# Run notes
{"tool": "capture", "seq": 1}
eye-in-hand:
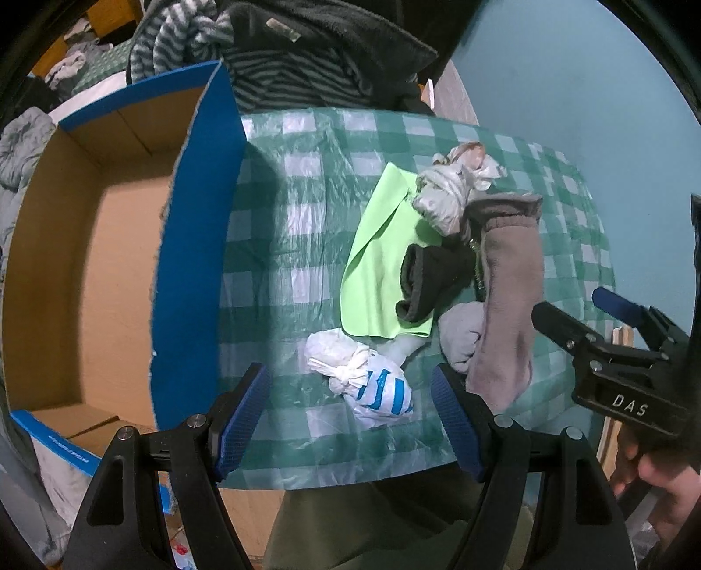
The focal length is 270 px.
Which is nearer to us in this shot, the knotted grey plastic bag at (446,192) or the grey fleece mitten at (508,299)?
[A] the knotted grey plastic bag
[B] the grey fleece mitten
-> [B] the grey fleece mitten
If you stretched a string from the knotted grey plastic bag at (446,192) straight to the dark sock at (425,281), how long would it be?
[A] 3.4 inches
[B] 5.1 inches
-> [A] 3.4 inches
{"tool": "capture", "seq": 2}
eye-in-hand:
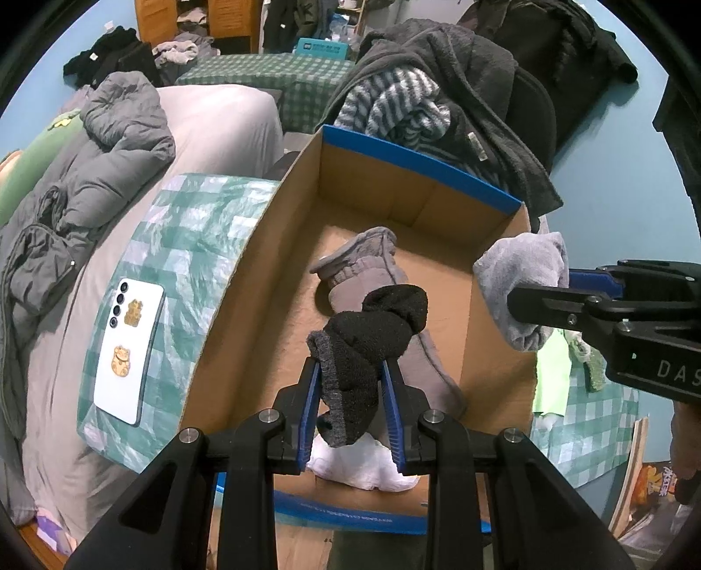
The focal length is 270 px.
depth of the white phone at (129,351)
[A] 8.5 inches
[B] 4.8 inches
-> [A] 8.5 inches
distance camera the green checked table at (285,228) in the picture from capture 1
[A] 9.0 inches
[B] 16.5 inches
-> [A] 9.0 inches
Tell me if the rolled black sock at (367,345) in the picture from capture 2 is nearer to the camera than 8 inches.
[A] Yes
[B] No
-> [A] Yes
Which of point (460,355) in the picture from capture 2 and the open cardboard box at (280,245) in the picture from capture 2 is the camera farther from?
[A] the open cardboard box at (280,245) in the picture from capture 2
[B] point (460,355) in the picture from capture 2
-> [B] point (460,355) in the picture from capture 2
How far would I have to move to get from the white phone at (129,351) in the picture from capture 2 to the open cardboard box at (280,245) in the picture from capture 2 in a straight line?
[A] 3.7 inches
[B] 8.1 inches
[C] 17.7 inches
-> [B] 8.1 inches
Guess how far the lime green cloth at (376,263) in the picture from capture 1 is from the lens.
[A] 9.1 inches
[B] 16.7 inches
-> [A] 9.1 inches
